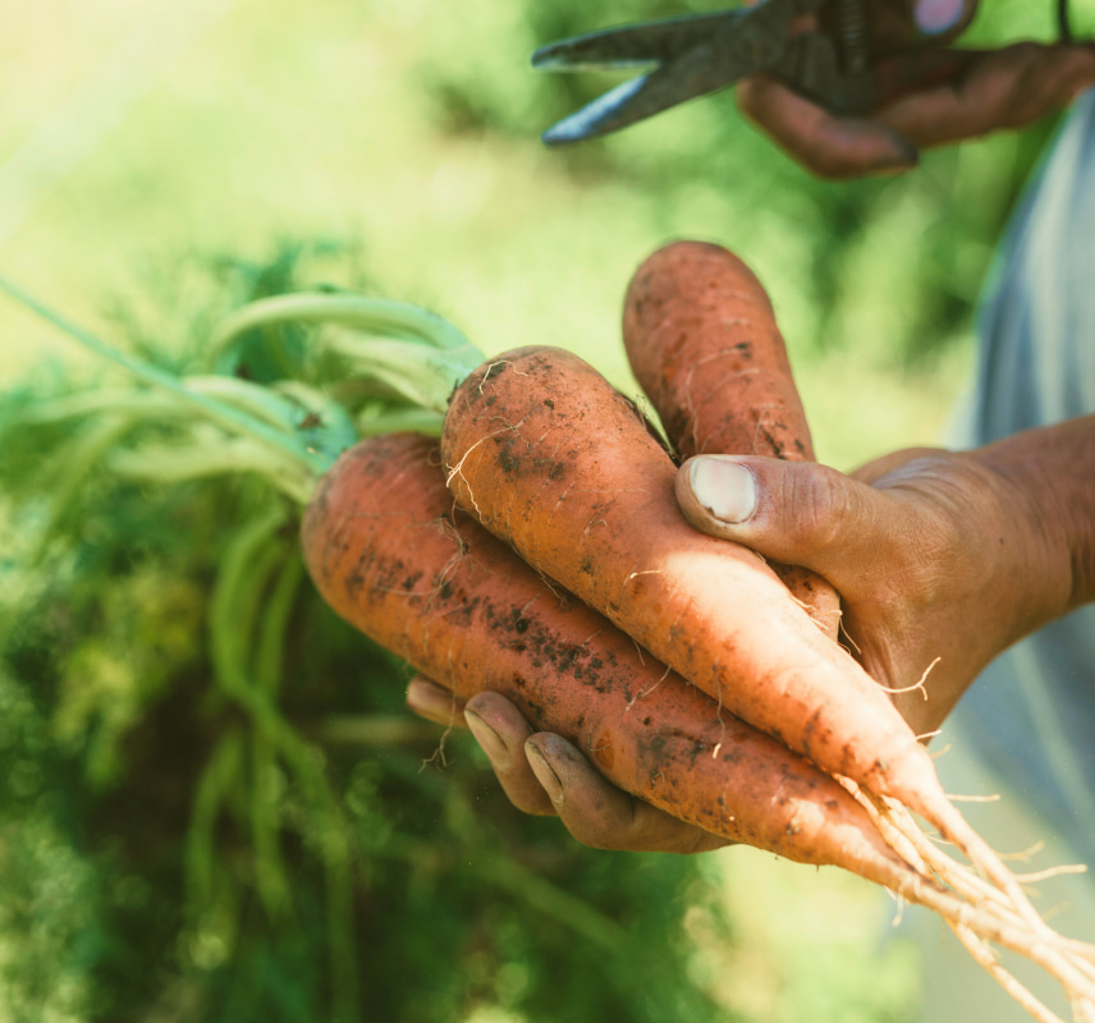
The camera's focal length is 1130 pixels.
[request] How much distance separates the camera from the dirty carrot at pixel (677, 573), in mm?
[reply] 266 mm
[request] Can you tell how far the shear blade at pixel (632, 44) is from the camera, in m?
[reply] 0.343 m
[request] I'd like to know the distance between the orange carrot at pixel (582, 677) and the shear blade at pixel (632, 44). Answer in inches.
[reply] 7.6 in
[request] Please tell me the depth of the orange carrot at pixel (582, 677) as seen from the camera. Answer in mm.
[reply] 280 mm
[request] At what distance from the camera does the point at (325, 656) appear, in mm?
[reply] 461 mm
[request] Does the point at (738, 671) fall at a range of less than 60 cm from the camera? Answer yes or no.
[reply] yes
